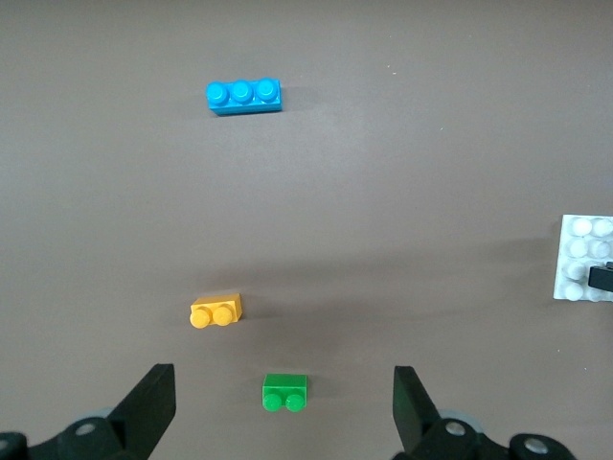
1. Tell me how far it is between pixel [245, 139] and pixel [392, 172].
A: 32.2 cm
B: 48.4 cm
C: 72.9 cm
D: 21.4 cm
D
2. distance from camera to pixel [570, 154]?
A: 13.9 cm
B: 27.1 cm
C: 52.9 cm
C
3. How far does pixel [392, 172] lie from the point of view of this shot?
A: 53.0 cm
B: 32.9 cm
A
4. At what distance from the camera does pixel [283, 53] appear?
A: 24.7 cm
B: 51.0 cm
B
